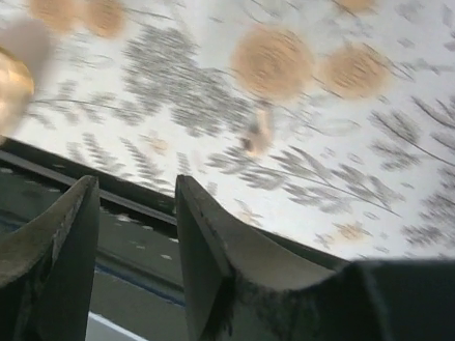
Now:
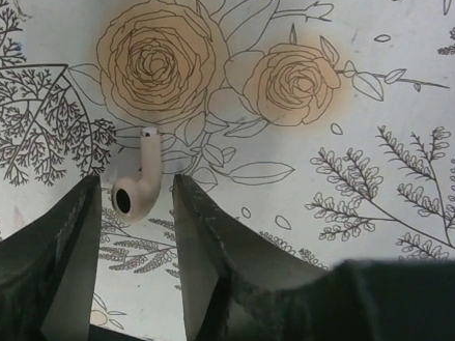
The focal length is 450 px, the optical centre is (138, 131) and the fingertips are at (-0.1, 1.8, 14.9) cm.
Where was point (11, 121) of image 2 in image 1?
[191, 101]
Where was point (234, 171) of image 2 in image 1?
[319, 126]
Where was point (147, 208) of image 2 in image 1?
[266, 149]
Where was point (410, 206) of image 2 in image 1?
[445, 148]
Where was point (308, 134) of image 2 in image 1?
[365, 102]
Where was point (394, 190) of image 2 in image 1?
[430, 137]
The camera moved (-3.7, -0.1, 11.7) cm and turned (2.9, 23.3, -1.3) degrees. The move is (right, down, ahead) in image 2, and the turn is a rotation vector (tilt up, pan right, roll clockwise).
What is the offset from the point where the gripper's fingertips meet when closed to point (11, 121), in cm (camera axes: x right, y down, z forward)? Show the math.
In image 1: (191, 101)
Lens distortion: small
With the camera's turn undone = (191, 101) rotated by (-2.9, -23.3, 1.3) degrees = (4, 123)
Disparity in x = 4 - 11 = -7 px, too small to triangulate
Depth by eye ≈ 15.0 cm
Right of the camera = (x - centre x) * depth / focal length = (11 - 138) * 15.0 / 450 = -4.2 cm
Down from the camera = (y - centre y) * depth / focal length = (121 - 131) * 15.0 / 450 = -0.3 cm
From the fingertips = (right, down, depth) - fingertips = (-4.2, -0.3, 15.0) - (-0.1, 1.8, 14.9) = (-4.1, -2.1, 0.1) cm
Is that point where the fingertips would close? no
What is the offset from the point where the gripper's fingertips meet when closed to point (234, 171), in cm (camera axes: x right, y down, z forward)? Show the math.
In image 1: (319, 126)
Lens distortion: small
With the camera's turn undone = (319, 126) rotated by (-2.9, -23.3, 1.3) degrees = (127, 150)
Disparity in x = 127 - 234 = -107 px
Pixels from centre = 127 - 138 = -11 px
Depth = (focal length * move right - pixels from centre * move ahead) / disparity = (450 * (-3.7) - (-11) * 11.7) / (-107) = (-1665 - (-128.7)) / (-107) = -1536.3 / (-107) = 14.4 cm
Right of the camera = (x - centre x) * depth / focal length = (234 - 138) * 14.4 / 450 = 3.1 cm
Down from the camera = (y - centre y) * depth / focal length = (171 - 131) * 14.4 / 450 = 1.3 cm
From the fingertips = (right, down, depth) - fingertips = (3.1, 1.3, 14.4) - (-0.1, 1.8, 14.9) = (3.2, -0.5, -0.5) cm
Is that point where the fingertips would close? maybe
